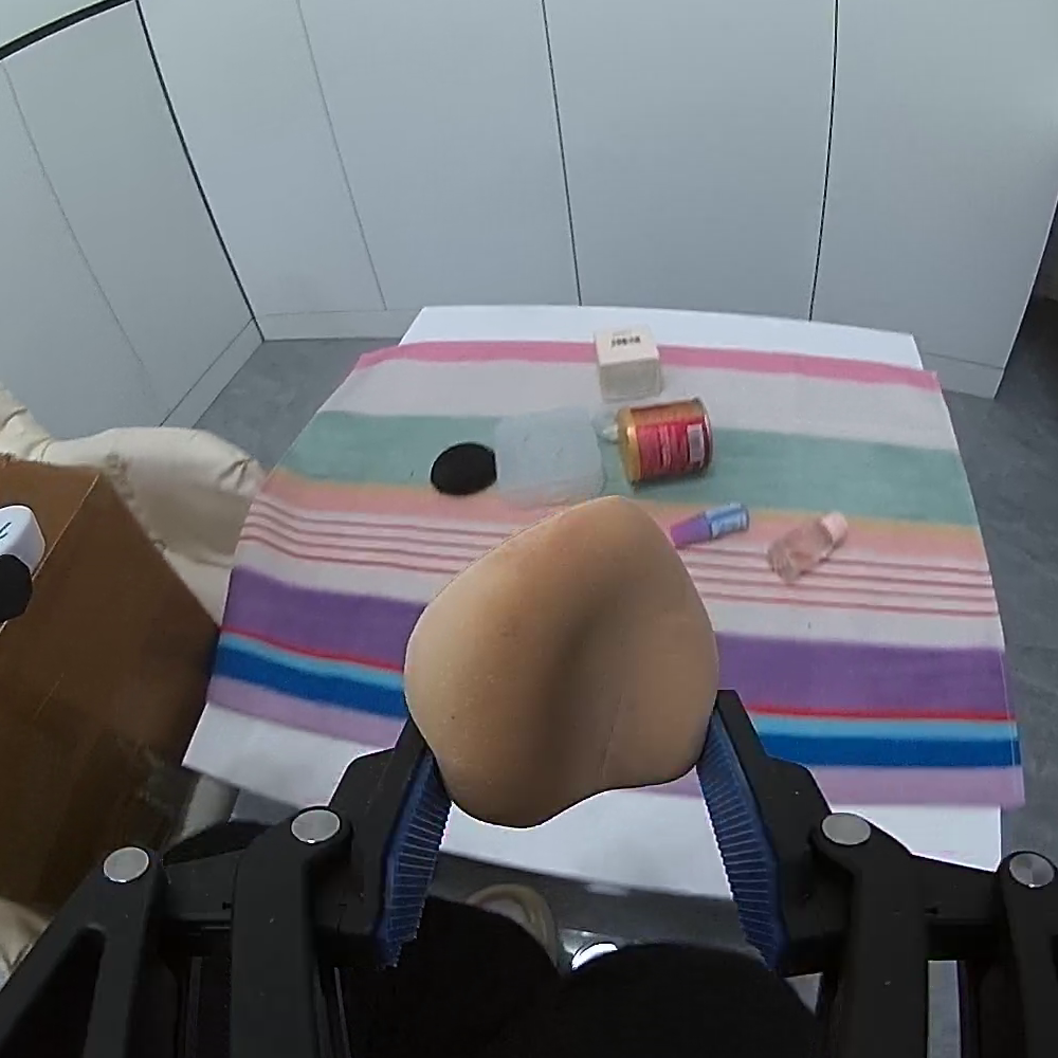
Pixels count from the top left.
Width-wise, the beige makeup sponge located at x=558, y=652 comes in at 5.0 cm.
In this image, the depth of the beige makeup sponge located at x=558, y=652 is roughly 9.5 cm.
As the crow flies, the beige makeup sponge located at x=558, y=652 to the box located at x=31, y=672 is 38.8 cm.
